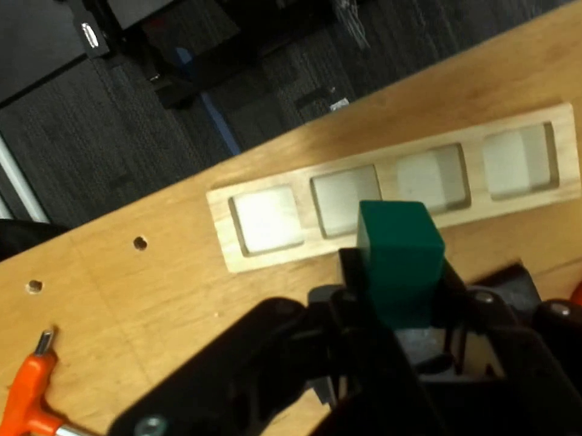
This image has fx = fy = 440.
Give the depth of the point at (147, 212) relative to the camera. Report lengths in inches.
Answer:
11.2
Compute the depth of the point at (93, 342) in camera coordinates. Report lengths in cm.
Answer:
30.9
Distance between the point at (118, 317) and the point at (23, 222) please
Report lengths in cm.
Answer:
104.4
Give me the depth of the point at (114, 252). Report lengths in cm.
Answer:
29.3
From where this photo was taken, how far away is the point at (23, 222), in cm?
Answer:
117.6
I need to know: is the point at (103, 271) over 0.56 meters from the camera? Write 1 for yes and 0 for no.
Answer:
0
